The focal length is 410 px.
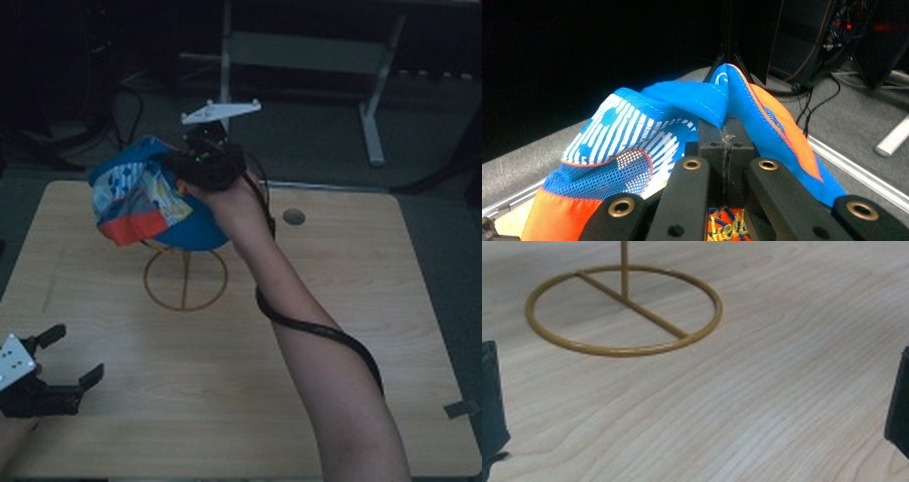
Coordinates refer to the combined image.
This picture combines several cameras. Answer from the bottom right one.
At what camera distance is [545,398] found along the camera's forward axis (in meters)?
0.23

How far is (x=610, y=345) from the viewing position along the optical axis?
28.5cm

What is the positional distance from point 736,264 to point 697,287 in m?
0.08

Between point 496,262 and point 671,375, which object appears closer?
point 671,375

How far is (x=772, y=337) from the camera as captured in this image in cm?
31.4

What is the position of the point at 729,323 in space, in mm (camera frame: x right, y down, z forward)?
(26, -31, 327)

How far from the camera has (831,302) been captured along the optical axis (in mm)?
375

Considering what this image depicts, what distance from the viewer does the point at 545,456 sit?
0.20 metres

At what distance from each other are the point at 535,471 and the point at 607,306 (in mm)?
175

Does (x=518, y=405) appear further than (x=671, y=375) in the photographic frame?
No

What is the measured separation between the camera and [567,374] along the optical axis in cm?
25.5

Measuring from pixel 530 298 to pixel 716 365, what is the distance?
0.17 metres

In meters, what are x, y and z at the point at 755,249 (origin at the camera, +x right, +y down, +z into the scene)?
(0.069, -0.132, 0.483)

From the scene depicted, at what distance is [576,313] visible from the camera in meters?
0.32

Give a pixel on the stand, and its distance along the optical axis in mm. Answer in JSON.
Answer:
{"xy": [623, 309], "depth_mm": 330}

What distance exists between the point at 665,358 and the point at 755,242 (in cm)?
28.6

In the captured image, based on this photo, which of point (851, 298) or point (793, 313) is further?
point (851, 298)

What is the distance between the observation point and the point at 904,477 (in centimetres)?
21.1
